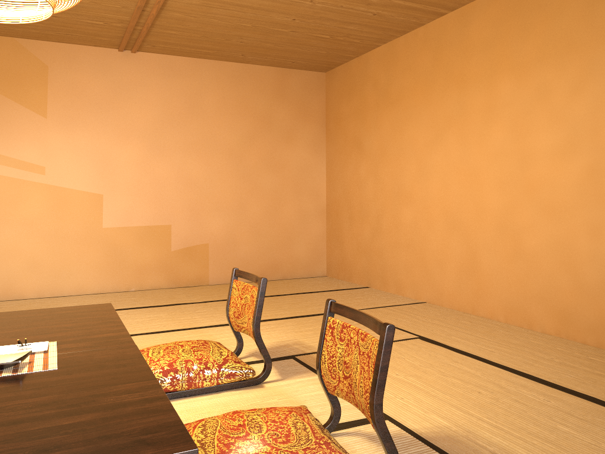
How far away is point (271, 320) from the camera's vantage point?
4105 millimetres

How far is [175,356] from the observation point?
259cm

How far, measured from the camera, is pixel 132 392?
5.16ft

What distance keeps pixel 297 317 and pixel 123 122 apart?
9.37 feet

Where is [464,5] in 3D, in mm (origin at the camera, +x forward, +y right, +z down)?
(4233, 1306, -1872)

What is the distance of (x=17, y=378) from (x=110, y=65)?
438cm

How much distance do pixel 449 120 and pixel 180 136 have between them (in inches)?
113

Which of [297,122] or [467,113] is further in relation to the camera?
[297,122]

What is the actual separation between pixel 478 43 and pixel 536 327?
2215mm

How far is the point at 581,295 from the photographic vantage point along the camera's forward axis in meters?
3.38

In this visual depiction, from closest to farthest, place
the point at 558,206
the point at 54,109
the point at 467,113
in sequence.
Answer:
the point at 558,206, the point at 467,113, the point at 54,109

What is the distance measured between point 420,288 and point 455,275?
50cm

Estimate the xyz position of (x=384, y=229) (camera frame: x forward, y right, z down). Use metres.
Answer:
(5.37, 0.84, -0.09)

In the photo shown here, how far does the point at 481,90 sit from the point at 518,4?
638 mm

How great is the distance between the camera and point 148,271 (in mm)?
5618

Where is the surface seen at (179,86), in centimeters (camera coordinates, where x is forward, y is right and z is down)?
(565, -133, -163)

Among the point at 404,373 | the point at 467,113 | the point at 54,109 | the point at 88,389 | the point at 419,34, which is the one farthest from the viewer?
the point at 54,109

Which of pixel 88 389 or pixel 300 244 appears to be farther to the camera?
pixel 300 244

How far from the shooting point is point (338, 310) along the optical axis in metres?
1.98

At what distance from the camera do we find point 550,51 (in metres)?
3.53

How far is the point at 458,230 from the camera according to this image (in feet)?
14.4

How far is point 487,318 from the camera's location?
4129mm

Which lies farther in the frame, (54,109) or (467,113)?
(54,109)
